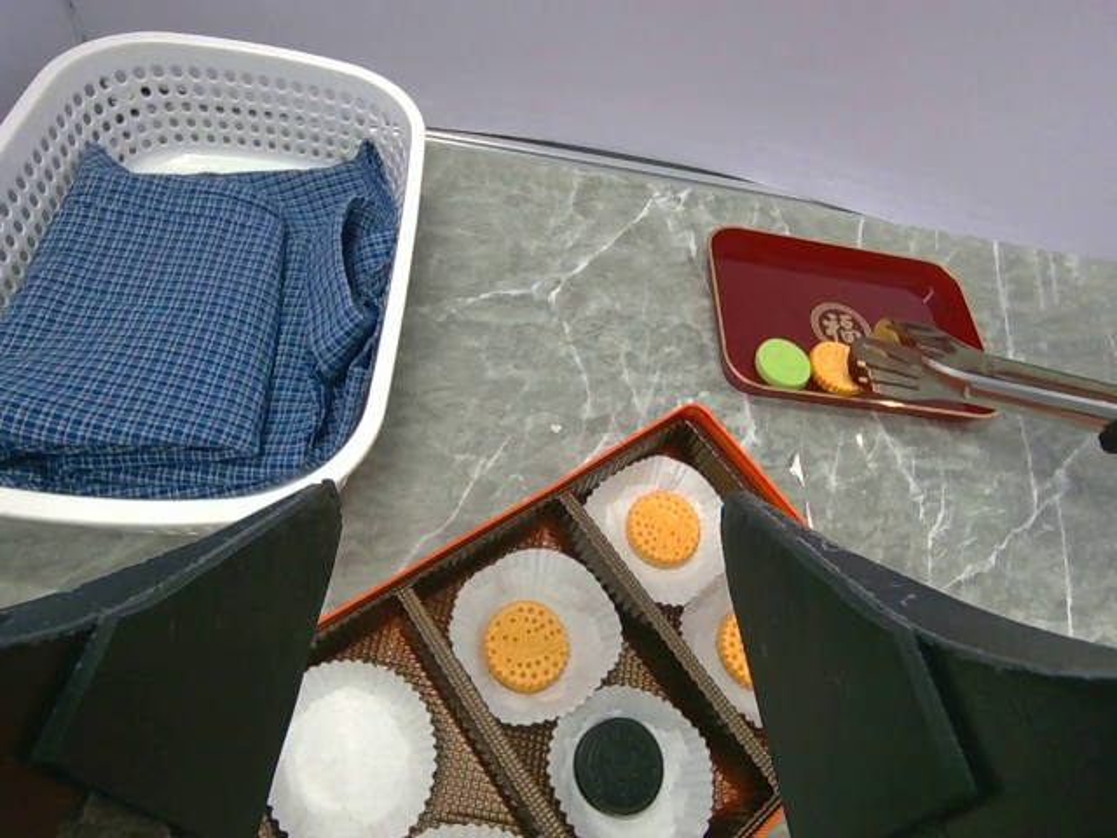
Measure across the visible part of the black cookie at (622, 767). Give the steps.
Physical size ≈ 4.7 cm
Edges: (573, 767), (662, 767)
Apparent size = 662 − 573 = 89 px
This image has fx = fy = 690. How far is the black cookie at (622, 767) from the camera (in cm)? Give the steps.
Depth = focal length × physical size / apparent size = 690 × 4.7 / 89 = 36.4 cm
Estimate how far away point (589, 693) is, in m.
0.361
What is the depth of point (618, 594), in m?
0.381
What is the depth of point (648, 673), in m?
0.383
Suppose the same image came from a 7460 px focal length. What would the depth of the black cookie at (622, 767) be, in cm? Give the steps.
Depth = focal length × physical size / apparent size = 7460 × 4.7 / 89 = 394.0 cm
